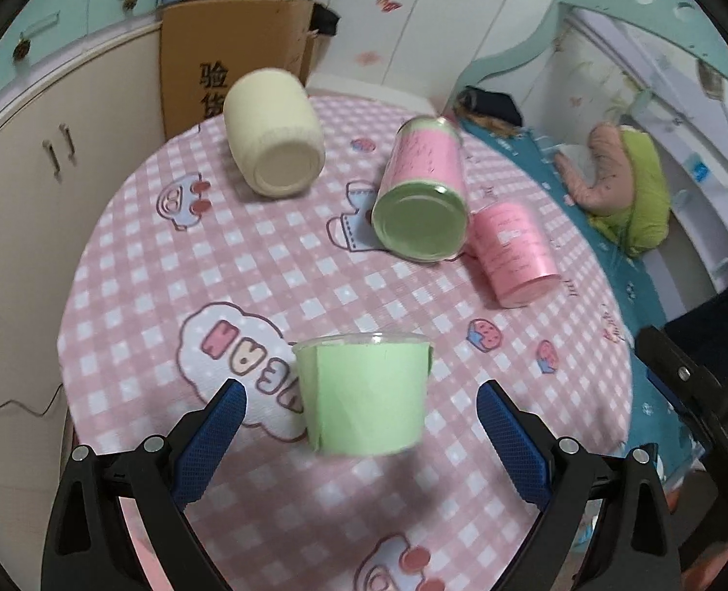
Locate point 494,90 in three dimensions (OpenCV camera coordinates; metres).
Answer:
(0.728, -1.142, 1.252)

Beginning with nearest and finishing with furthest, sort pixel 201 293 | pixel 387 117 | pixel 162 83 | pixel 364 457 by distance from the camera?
pixel 364 457 → pixel 201 293 → pixel 387 117 → pixel 162 83

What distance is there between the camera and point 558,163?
1234 millimetres

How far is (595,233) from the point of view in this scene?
3.415 feet

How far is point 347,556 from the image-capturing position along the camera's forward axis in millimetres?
107

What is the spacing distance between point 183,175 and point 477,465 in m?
0.31

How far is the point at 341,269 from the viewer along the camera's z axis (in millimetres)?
201

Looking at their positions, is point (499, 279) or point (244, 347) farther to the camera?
point (499, 279)

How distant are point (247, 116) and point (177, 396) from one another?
0.19 metres

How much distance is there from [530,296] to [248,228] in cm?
21.8

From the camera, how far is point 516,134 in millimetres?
1267

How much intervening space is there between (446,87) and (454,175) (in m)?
1.58

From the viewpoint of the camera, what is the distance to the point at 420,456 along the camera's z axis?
14.7 centimetres

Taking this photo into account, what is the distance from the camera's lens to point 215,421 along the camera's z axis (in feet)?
0.27

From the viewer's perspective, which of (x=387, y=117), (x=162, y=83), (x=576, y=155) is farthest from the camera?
(x=576, y=155)

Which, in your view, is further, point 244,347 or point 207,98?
point 207,98

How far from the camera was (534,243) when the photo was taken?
0.19 metres

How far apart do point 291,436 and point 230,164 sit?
0.23 metres

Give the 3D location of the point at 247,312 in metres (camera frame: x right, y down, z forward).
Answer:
(-0.068, 0.010, 0.166)

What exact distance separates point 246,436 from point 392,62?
1.67 m

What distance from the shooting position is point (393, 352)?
108 millimetres

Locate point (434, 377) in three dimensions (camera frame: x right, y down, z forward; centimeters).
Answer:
(4.3, 5.0, 17.5)
